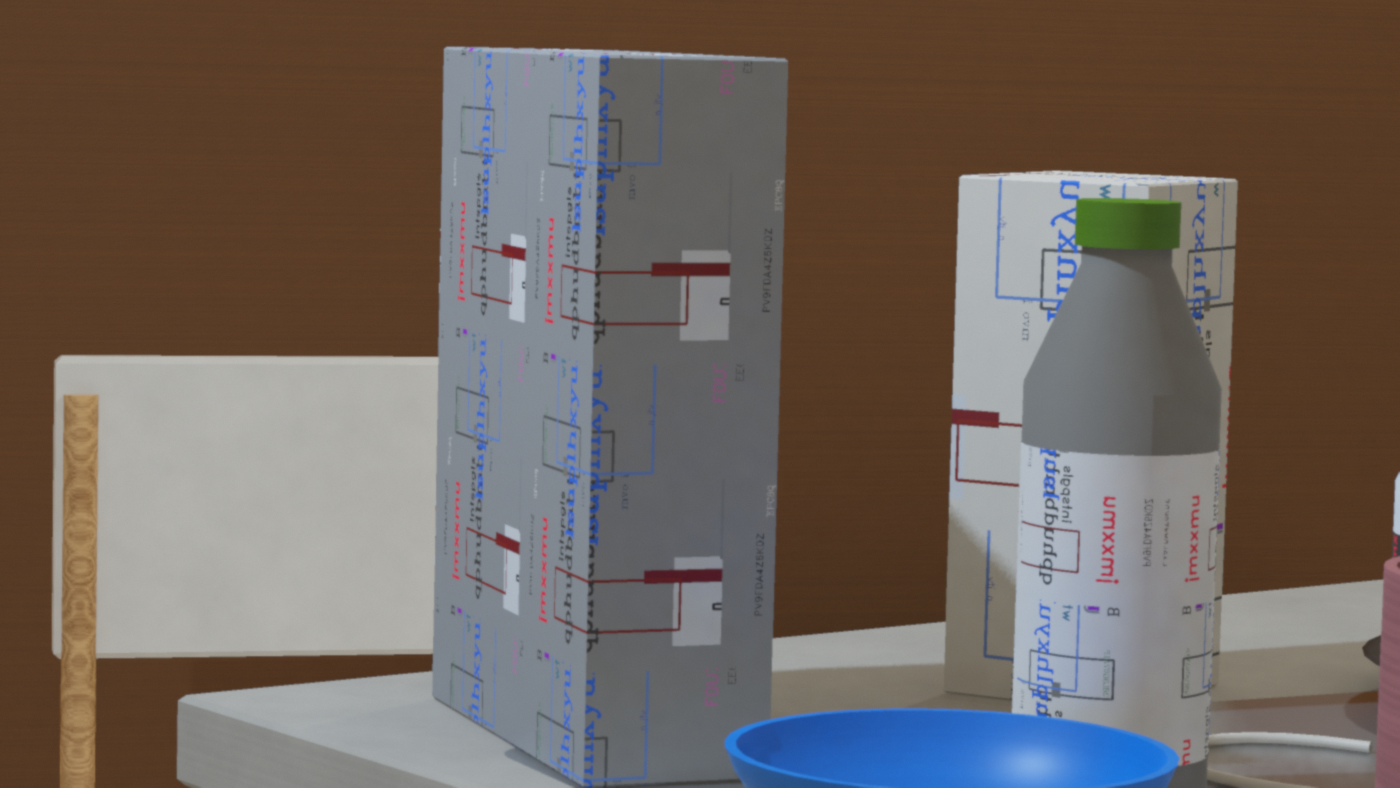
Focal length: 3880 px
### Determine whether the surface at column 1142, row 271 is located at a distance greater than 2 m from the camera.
No.

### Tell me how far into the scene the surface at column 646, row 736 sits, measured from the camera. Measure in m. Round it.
1.13

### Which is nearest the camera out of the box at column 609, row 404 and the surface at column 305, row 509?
box at column 609, row 404

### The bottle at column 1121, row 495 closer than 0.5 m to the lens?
No.

